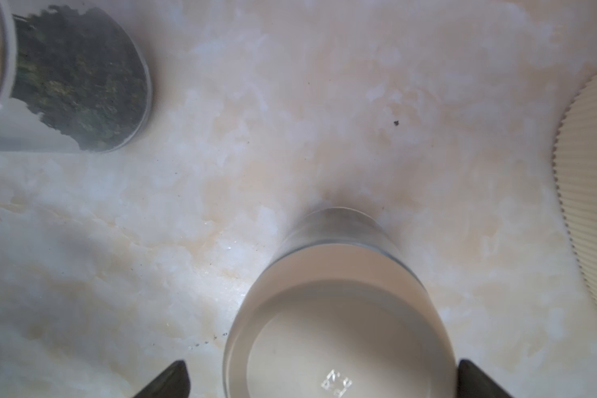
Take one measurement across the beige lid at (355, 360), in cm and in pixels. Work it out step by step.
Real size ≈ 7.5 cm
Opposite edges: (226, 360), (453, 360)
Apparent size = 453 − 226 = 227 px
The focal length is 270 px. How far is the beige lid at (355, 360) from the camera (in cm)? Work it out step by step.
Distance = focal length × real size ÷ apparent size = 270 × 7.5 ÷ 227 = 8.9 cm
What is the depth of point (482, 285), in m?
0.20
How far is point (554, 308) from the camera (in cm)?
20.1
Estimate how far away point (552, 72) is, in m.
0.17
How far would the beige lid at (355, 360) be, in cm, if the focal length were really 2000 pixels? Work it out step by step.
Distance = focal length × real size ÷ apparent size = 2000 × 7.5 ÷ 227 = 66.1 cm
